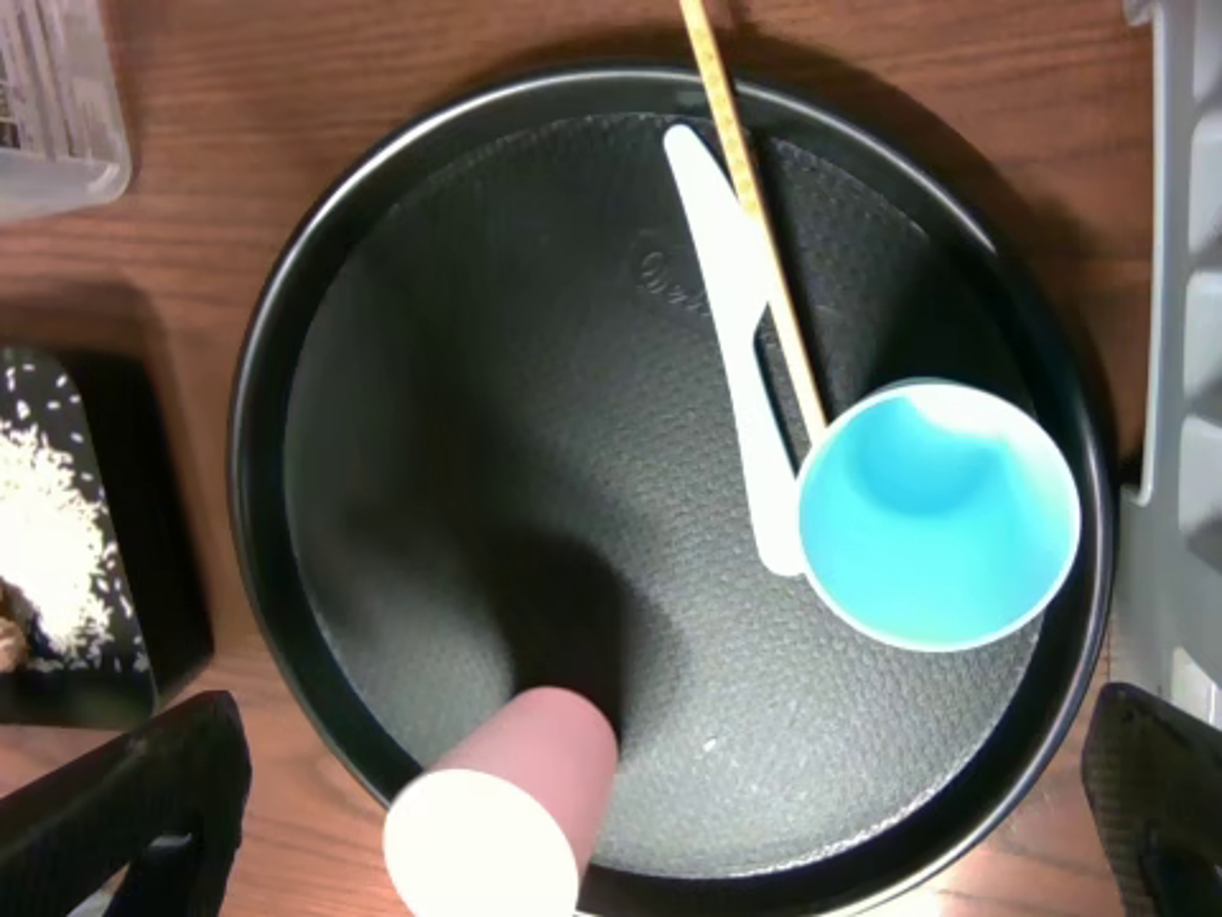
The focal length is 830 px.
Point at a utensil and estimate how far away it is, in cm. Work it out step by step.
Pixel: (719, 227)
Edges: (699, 139), (798, 573)
Size in the image = sqrt((798 - 699)^2 + (573 - 139)^2) = 445 px
Actual size: about 16.7 cm
Distance from the camera = focal length * actual size / size in the image = 830 * 16.7 / 445 = 31.1 cm
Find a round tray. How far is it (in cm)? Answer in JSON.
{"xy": [487, 492], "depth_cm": 35.7}
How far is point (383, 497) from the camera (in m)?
0.370
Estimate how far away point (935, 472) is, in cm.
29.9
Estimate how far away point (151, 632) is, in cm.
37.6
